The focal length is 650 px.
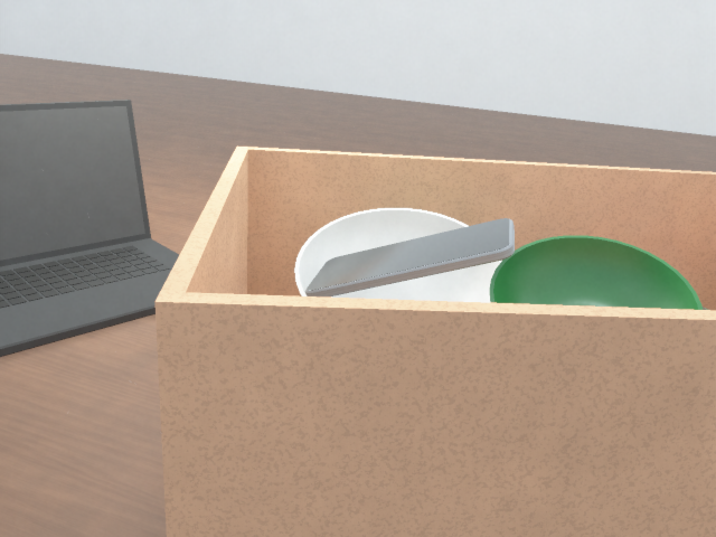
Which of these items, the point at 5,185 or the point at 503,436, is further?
the point at 5,185

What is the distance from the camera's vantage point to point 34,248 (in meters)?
0.901

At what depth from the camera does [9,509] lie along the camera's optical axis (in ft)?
1.590

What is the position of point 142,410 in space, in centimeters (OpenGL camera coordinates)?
(-20.3, -13.3, -61.3)

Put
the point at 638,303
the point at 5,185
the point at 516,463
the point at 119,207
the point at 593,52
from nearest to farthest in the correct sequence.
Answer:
the point at 516,463 < the point at 638,303 < the point at 5,185 < the point at 119,207 < the point at 593,52

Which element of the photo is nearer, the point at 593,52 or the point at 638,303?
the point at 638,303

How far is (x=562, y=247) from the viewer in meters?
0.523

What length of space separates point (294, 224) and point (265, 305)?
0.395 meters

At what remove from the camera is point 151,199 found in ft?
4.122

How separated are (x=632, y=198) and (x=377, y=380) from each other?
1.663 ft

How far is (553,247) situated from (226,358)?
0.297 metres

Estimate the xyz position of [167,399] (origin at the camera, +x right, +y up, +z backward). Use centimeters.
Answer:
(-10.1, -7.0, -34.6)

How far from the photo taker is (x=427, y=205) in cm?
72.1

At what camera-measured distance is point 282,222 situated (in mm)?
717

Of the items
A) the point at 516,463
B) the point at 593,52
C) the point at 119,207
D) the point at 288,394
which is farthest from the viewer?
the point at 593,52

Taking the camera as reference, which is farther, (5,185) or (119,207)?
(119,207)

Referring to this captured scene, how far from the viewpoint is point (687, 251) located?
764 mm

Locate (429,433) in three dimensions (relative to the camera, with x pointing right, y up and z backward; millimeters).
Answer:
(40, -93, -365)

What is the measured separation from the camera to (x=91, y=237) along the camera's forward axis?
3.131 feet

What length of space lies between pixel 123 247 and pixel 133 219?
0.052m

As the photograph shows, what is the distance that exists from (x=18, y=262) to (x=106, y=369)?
316mm

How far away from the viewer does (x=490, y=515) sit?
39.0cm

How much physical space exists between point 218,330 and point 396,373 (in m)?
0.096
